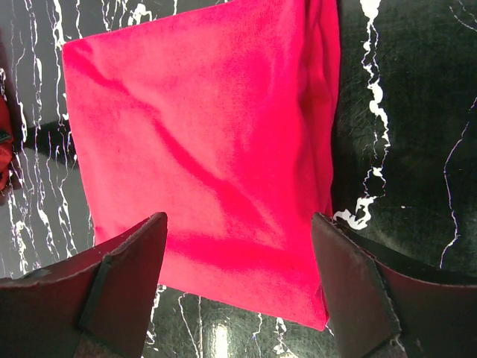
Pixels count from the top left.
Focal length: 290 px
Query: What's the depth to the crimson cloth at column 201, row 110? Answer in a sentence.
Result: The depth is 20 centimeters.
Query: Compared with the jaws, is the crimson cloth at column 201, row 110 on the left or the right? Tell me briefly.
Result: Hmm, left.
